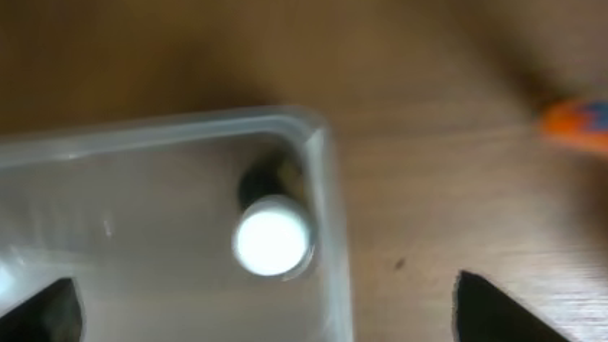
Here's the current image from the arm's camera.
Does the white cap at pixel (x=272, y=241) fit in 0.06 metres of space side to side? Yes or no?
Yes
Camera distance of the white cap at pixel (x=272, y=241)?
0.201 metres
